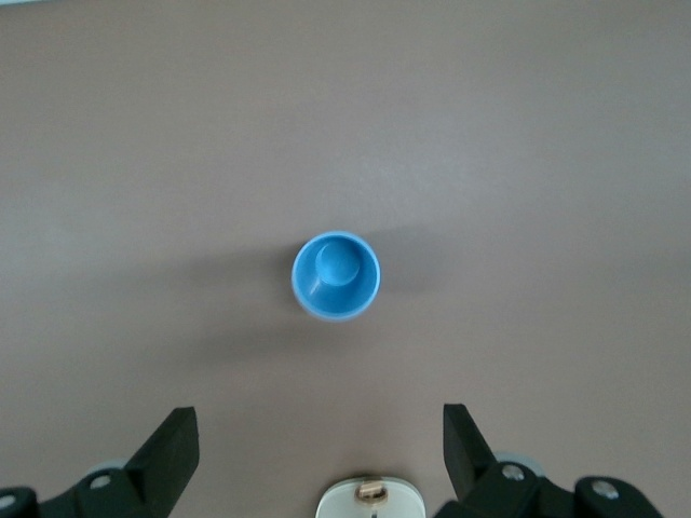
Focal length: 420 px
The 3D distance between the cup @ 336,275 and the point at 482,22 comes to 33.0cm.
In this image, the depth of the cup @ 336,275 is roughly 47.9cm.
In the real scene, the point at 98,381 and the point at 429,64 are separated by 54.9cm, point to point.
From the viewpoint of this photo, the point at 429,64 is 47.2cm away.
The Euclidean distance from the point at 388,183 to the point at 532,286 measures 21.4cm.
